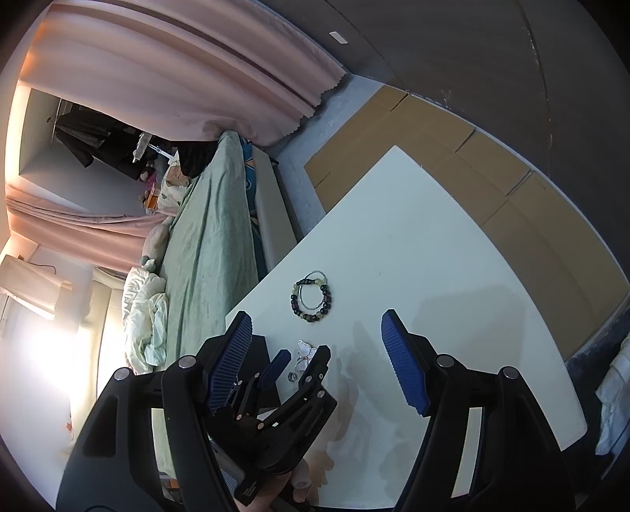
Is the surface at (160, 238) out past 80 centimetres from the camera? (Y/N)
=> Y
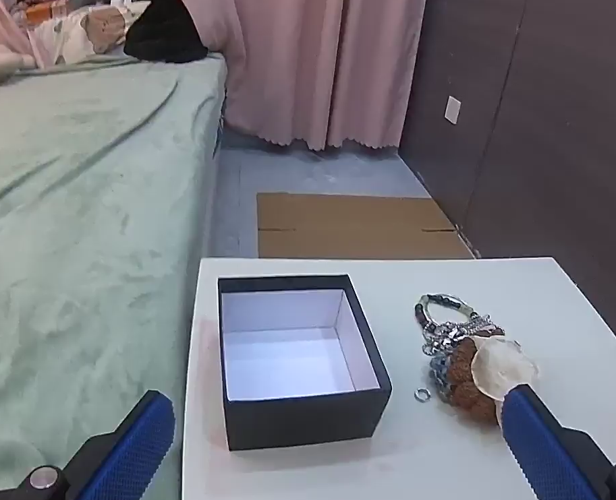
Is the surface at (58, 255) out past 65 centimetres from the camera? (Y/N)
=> N
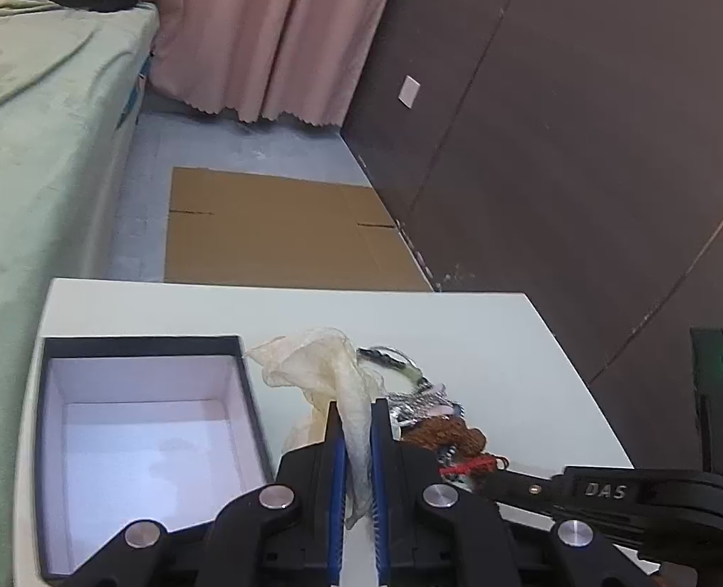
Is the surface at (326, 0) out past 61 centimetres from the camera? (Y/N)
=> Y
